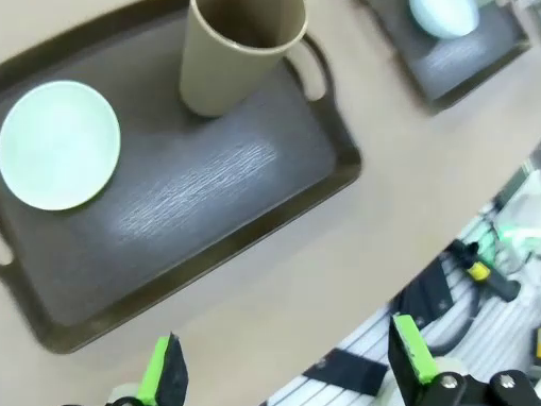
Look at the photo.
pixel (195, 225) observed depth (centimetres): 38.8
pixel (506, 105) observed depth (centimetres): 66.4
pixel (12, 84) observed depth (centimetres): 31.9
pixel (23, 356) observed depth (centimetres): 30.2
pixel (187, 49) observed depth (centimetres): 30.1
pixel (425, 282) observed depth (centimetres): 66.1
